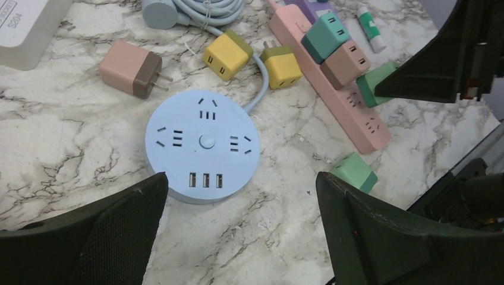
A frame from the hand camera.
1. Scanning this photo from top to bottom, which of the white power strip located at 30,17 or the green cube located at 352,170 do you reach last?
the green cube
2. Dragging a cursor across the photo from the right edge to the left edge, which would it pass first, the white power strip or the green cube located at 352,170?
the green cube
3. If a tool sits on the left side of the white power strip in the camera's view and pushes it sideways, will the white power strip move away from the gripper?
no
